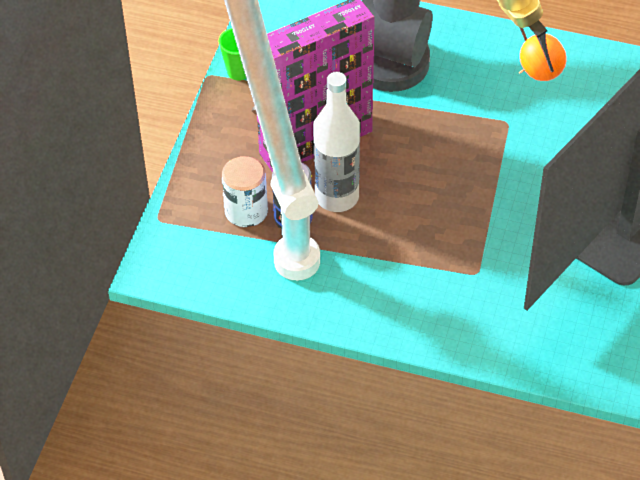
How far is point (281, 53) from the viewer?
286.6cm

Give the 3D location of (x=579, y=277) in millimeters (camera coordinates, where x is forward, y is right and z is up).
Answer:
(2954, 437, -63)

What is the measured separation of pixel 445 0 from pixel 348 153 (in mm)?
1725

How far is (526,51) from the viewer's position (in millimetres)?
2770

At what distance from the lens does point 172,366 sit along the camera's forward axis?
389.2 centimetres

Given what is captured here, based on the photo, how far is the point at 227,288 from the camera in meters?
2.949

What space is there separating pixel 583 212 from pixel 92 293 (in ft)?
4.693

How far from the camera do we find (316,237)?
3010 mm

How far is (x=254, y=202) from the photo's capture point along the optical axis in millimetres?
2971

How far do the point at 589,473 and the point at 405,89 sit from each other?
1.015 m

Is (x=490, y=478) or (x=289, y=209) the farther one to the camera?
(x=490, y=478)

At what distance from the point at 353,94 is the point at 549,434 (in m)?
1.088

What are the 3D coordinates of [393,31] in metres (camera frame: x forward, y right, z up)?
(3.119, 0.131, 0.371)

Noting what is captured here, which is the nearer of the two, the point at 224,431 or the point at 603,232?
the point at 603,232

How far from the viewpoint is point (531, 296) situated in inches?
110.31

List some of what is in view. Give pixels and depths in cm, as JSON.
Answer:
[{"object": "bottle", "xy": [337, 150], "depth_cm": 290.8}]

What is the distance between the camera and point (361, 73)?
3.008m

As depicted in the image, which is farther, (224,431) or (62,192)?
(224,431)
